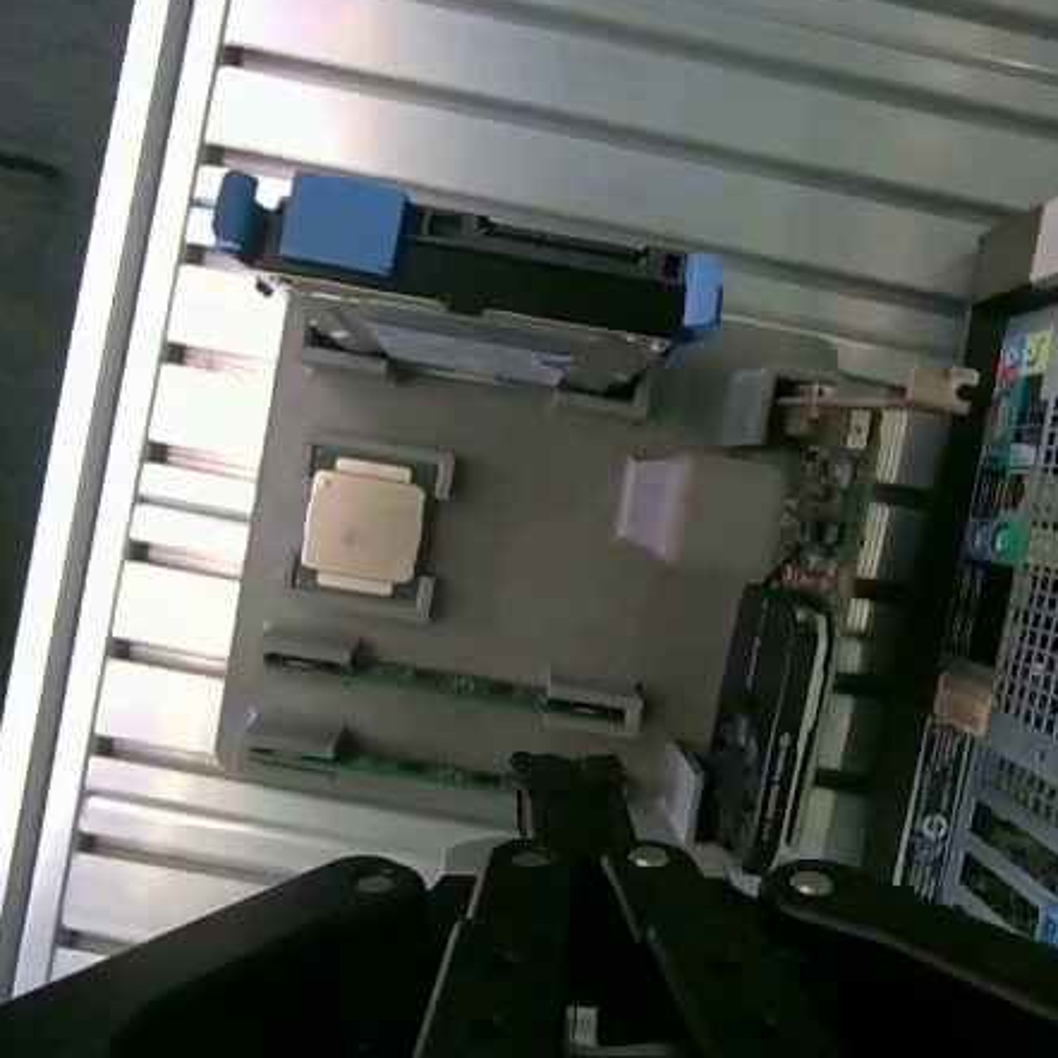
- the big metal table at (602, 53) distance from viewpoint: 0.38 m
- length estimate for the dark card: 0.09 m
- the hard drive vs the dark card nearer: the hard drive
- lens-to-grey holder distance: 0.37 m
- the small square silver chip camera depth: 0.35 m
